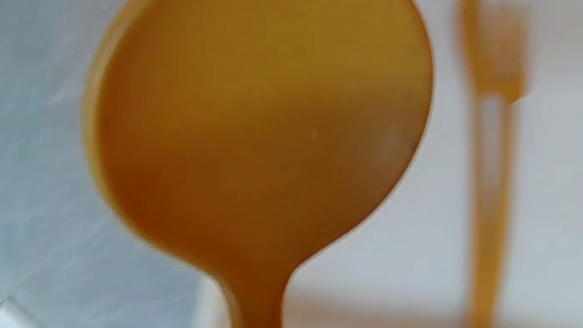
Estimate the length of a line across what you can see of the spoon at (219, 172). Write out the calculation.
True size ≈ 4.1 cm
Endpoints: (84, 113), (349, 230)
Size in the image = √((349 - 84)² + (230 - 113)²) = 290 px
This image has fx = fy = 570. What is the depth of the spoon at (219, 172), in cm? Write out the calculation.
Depth = focal length × true size / size in the image = 570 × 4.1 / 290 = 8.1 cm
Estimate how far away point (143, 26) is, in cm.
7.1
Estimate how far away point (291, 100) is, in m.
0.076
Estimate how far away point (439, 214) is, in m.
0.262
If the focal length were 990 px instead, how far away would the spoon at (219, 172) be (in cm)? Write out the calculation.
Depth = focal length × true size / size in the image = 990 × 4.1 / 290 = 14.0 cm
